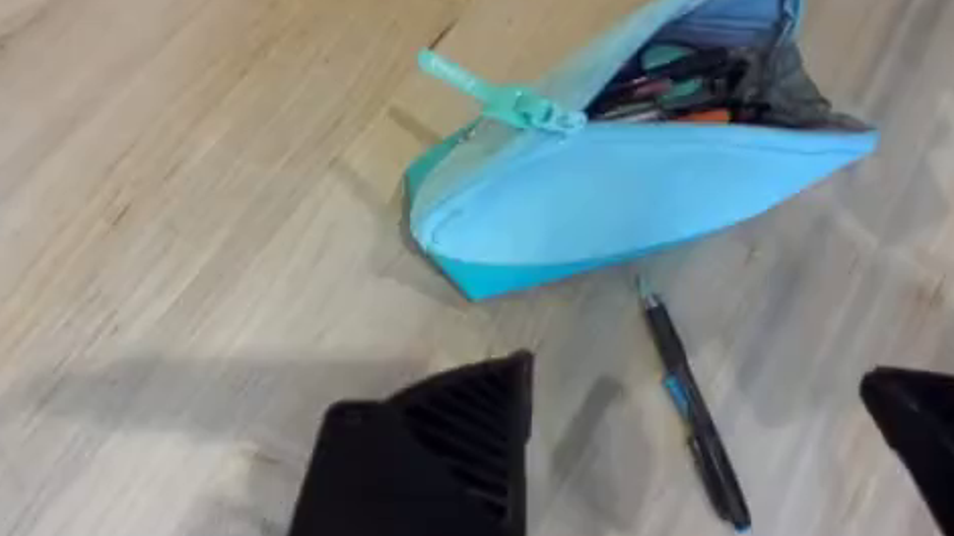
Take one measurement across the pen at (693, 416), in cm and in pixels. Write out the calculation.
Actual size ≈ 14.4 cm
Opposite edges: (638, 279), (740, 531)
Size in pixels = √((740 - 638)² + (531 - 279)²) = 272 px
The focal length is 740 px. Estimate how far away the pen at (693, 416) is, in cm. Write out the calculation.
Depth = focal length · actual size / size in pixels = 740 · 14.4 / 272 = 39.2 cm
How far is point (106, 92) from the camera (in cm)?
33.1
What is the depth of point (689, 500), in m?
0.391
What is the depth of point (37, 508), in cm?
29.6
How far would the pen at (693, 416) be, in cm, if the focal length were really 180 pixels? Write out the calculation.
Depth = focal length · actual size / size in pixels = 180 · 14.4 / 272 = 9.5 cm
